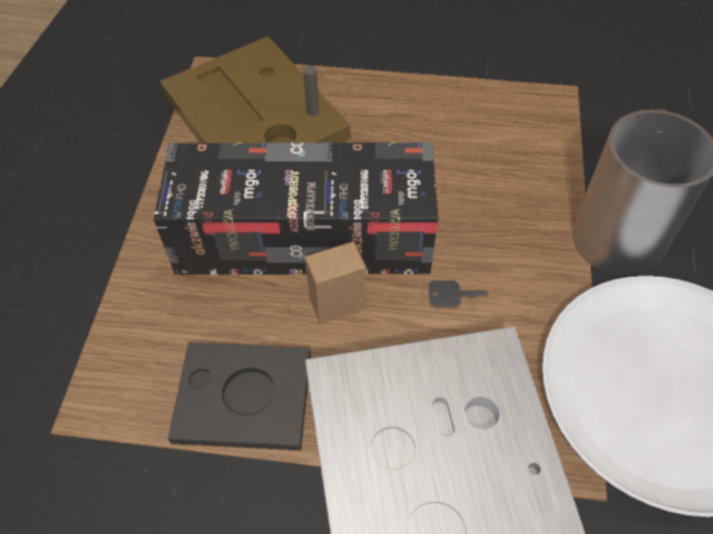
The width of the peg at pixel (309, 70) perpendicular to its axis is 1.2 centimetres.
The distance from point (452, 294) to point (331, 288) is 10.5 centimetres.
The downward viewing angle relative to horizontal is 56°.
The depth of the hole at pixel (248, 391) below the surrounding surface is 0.7 centimetres.
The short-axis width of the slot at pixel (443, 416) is 1.1 centimetres.
